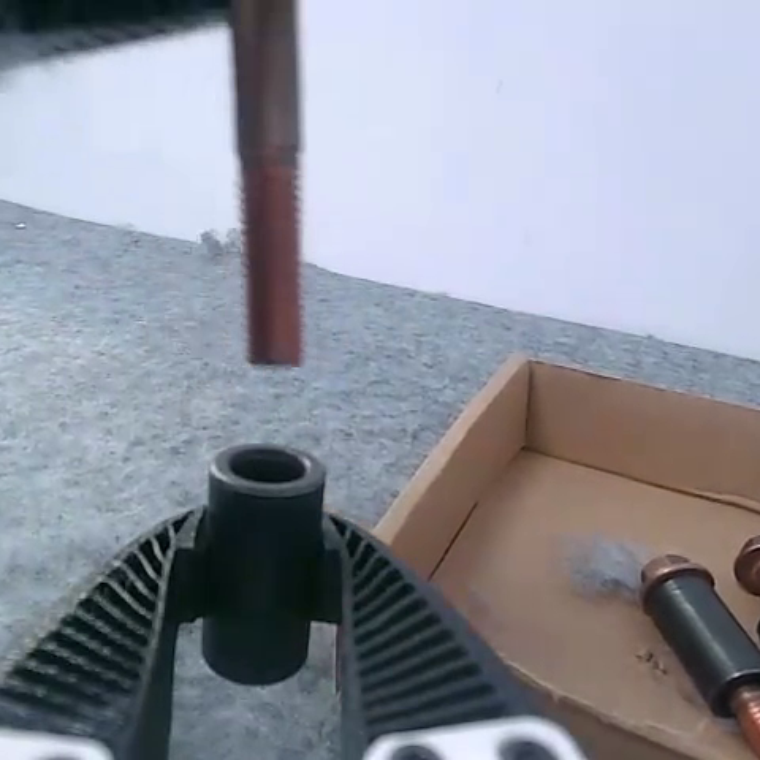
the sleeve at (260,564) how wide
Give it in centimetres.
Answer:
2 cm
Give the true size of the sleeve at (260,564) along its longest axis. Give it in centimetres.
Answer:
4 cm
